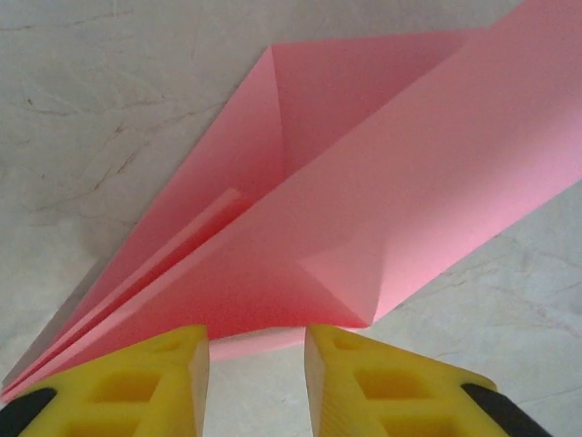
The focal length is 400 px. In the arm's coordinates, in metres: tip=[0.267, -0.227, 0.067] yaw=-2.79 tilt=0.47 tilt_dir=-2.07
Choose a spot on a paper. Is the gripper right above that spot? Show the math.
Paper: at (324, 113)
Spot straight below the gripper: (218, 295)
Error right in the image ≈ 0.042 m
Error up in the image ≈ 0.056 m
Image right, in the arm's axes = (cos(yaw), sin(yaw)) = (cos(-2.79), sin(-2.79)) = (-0.939, -0.344)
Image up, in the arm's axes = (-sin(yaw), cos(yaw)) = (0.344, -0.939)
Move = error right · image right + error up · image up = 0.042 · (-0.939, -0.344) + 0.056 · (0.344, -0.939) = (-0.020, -0.067) m
Goal = tip + move = (0.267, -0.227) + (-0.020, -0.067) = (0.247, -0.294) m
Distance to move = √((-0.020)² + (-0.067)²) = 0.070 m
Lined up (within 0.02 m)? 0.070 ≥ 0.02, so no
